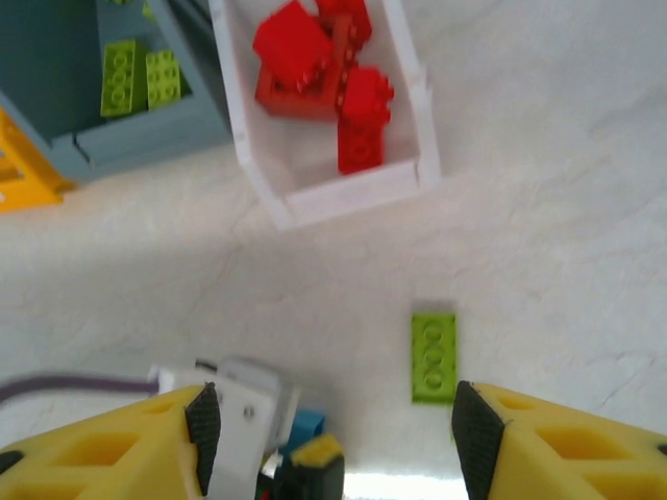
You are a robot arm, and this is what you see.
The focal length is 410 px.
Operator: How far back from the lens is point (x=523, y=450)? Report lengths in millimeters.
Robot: 62
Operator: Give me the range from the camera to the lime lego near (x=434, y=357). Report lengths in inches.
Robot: 11.2
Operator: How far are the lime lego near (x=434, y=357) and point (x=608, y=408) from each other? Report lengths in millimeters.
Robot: 114
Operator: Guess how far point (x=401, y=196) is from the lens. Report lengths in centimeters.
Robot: 27.6
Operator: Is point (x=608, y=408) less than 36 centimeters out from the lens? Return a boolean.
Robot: true
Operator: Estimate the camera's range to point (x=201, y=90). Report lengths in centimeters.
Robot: 27.5
